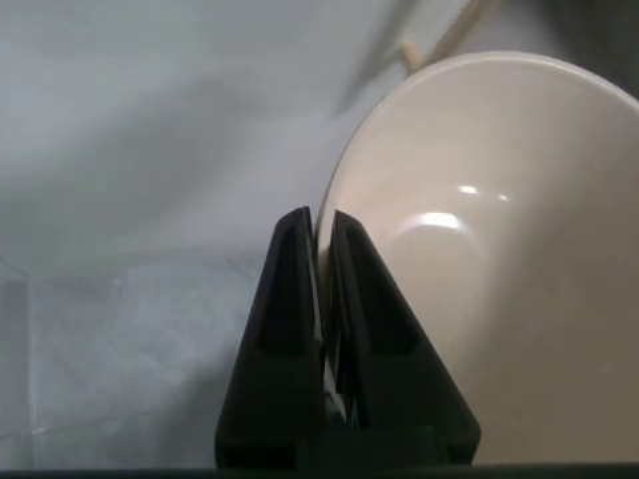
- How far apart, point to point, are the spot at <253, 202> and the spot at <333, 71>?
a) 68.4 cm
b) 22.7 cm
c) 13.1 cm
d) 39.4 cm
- b)
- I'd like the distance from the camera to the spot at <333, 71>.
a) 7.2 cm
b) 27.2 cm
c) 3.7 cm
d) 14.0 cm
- b)
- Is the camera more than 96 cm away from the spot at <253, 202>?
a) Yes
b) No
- b)
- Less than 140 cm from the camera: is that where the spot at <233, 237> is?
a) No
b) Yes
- b)
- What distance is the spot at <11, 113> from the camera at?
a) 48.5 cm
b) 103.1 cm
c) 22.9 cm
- c)
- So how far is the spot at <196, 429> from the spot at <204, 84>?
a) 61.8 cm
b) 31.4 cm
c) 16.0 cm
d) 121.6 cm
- a)
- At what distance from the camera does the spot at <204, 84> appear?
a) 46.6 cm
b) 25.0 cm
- b)
